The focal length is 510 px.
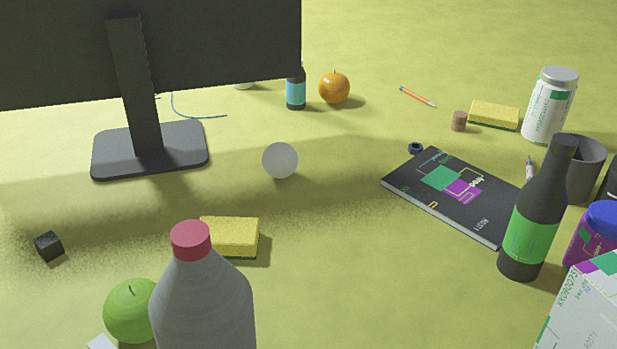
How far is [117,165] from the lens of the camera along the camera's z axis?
95.1 centimetres

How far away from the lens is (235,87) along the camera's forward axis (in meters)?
1.21

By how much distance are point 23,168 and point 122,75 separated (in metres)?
0.28

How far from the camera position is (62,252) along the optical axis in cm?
78.3

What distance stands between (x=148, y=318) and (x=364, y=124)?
0.63 metres

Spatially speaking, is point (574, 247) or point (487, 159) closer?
point (574, 247)

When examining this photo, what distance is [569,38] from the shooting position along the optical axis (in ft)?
4.83

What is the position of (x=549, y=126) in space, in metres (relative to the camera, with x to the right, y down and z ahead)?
(0.465, -0.093, 1.010)

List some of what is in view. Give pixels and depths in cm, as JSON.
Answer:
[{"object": "sponge", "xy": [493, 116], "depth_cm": 108.2}, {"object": "monitor", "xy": [109, 37], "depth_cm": 82.7}, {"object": "ball", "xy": [279, 160], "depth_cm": 90.0}, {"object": "bottle", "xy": [202, 310], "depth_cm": 39.7}]

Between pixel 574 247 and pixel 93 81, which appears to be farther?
pixel 93 81

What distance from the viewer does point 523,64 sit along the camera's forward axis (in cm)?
133.8

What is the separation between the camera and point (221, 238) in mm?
772

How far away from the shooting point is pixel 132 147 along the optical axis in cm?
99.7

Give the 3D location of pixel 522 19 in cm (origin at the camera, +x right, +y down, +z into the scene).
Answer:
(65.3, -47.3, 158.3)

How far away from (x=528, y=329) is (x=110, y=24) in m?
0.77

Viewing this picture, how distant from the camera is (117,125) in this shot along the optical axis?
1078 millimetres

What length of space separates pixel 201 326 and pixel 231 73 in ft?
2.09
